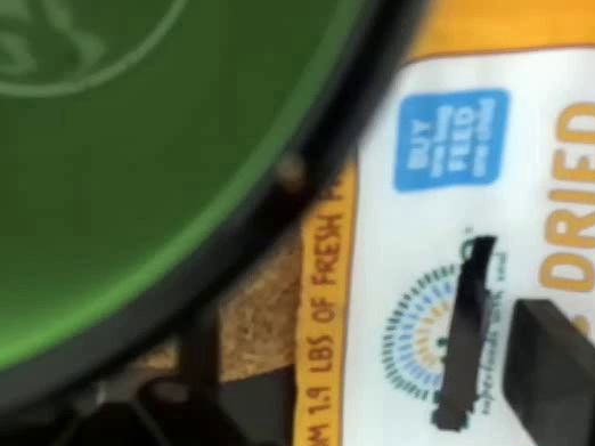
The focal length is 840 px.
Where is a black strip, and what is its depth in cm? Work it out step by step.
Location: (464, 347)
Edge pixels: (449, 431), (487, 235)
Size in the image = sqrt((487 - 449)^2 + (431 - 235)^2) = 200 px
True size ≈ 4.2 cm
Distance from the camera = focal length * true size / size in the image = 840 * 4.2 / 200 = 17.6 cm
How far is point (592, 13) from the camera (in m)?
0.157
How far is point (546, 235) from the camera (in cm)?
16.6
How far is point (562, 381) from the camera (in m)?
0.140
